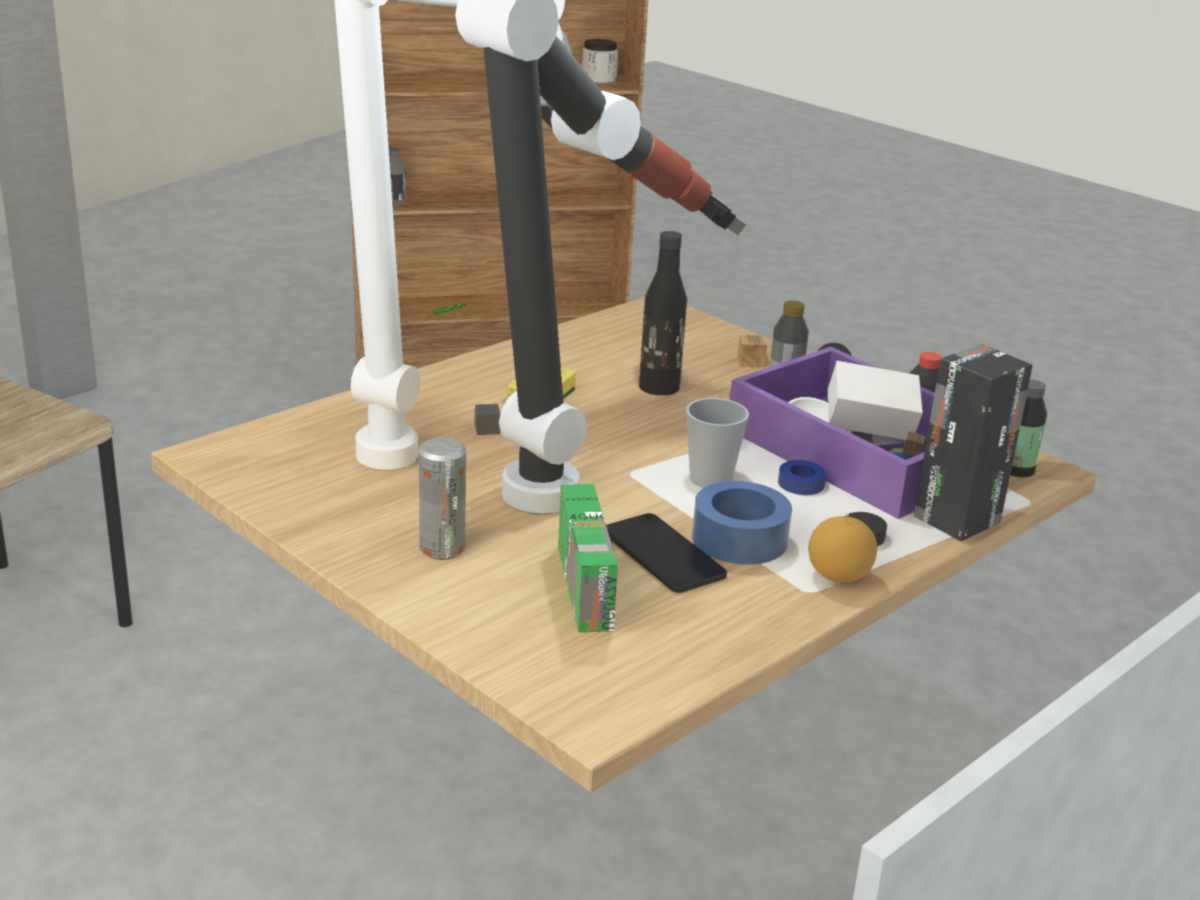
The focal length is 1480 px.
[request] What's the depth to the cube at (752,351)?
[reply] about 7.2 feet
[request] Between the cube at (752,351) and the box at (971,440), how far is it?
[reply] about 1.8 feet
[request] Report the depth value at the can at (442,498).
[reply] about 5.4 feet
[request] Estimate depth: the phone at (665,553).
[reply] about 5.6 feet
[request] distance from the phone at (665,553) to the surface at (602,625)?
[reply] about 0.6 feet
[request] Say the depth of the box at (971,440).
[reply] about 5.7 feet
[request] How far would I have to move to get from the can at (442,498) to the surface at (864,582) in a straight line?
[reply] about 1.6 feet
